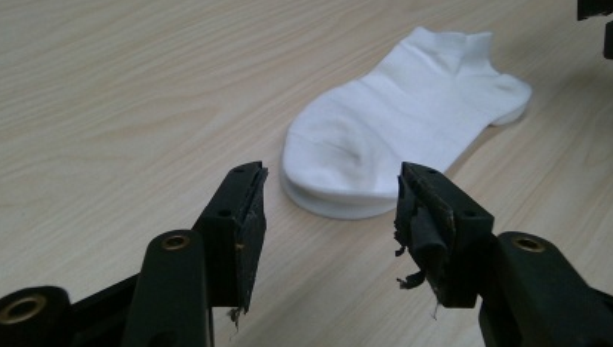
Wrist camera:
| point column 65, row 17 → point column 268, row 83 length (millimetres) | 157 |
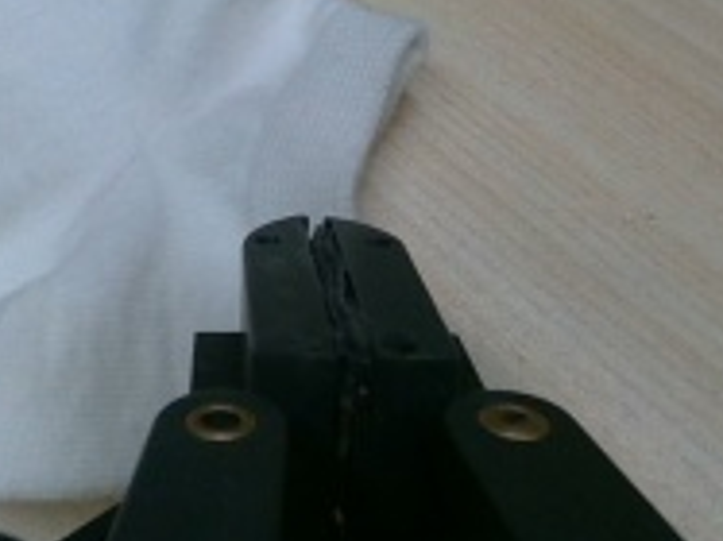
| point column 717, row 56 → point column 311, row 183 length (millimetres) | 79 |
